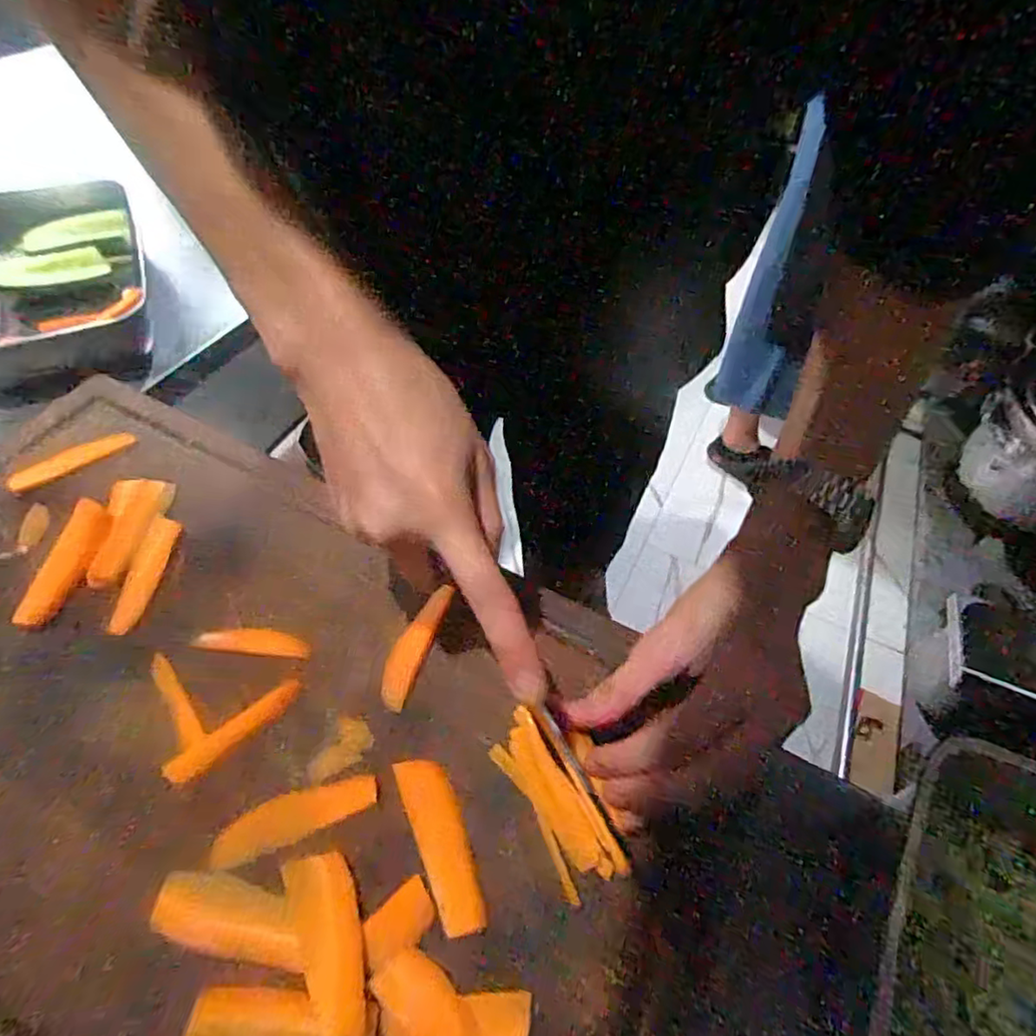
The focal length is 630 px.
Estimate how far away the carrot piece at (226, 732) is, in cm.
31.5
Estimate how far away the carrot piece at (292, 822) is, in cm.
29.4
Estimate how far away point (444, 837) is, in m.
0.28
